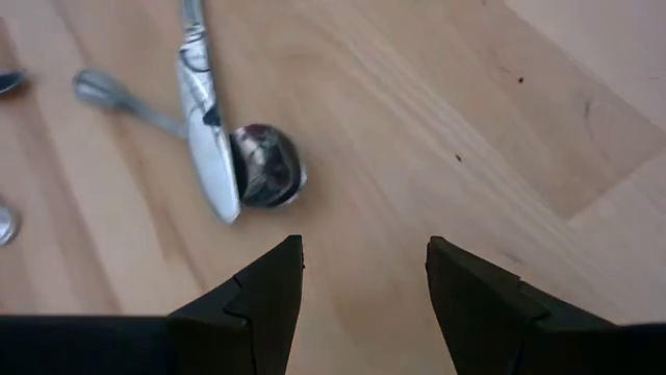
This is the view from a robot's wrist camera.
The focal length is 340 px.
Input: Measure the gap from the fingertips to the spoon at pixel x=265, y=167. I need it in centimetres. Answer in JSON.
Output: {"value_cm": 5.9}
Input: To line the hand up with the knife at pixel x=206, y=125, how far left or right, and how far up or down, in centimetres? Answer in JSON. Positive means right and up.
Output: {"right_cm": -7.4, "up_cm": 2.7}
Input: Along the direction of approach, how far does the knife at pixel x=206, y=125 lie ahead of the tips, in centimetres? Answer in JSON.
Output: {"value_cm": 6.9}
